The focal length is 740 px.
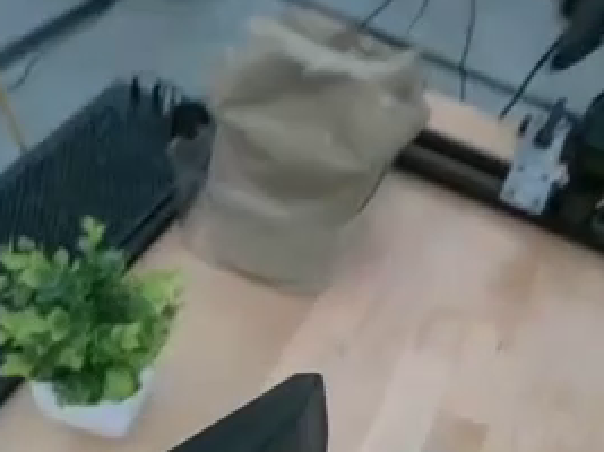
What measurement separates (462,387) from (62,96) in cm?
192.0

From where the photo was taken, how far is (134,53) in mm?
2518

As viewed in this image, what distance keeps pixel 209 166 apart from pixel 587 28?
1.460 feet

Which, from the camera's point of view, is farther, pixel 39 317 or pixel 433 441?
pixel 433 441

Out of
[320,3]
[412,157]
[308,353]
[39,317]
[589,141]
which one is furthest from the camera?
[320,3]

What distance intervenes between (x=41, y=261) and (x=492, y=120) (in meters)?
0.634

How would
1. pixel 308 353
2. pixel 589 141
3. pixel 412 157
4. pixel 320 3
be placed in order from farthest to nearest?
pixel 320 3 > pixel 412 157 > pixel 589 141 > pixel 308 353

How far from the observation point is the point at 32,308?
0.481 metres

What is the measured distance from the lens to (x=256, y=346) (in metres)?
0.646

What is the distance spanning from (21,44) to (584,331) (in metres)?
2.180

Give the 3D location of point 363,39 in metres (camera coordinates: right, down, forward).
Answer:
(0.063, -0.184, 0.736)

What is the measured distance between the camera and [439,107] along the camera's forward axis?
3.094ft

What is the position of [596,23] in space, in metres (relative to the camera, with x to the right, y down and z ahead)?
(0.127, -0.088, 0.304)

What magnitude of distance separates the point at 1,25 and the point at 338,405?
2240 mm

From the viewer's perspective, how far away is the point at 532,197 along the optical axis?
0.813 meters

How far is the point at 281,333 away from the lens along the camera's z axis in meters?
0.660

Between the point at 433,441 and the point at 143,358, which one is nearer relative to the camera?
the point at 143,358

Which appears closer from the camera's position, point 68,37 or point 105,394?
point 105,394

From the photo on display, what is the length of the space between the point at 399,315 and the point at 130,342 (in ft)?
0.964

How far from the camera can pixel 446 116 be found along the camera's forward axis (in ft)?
3.047

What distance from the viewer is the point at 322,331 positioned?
667mm

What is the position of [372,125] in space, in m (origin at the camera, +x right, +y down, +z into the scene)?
(0.063, -0.088, 0.649)

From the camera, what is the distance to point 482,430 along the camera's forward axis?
1.996ft
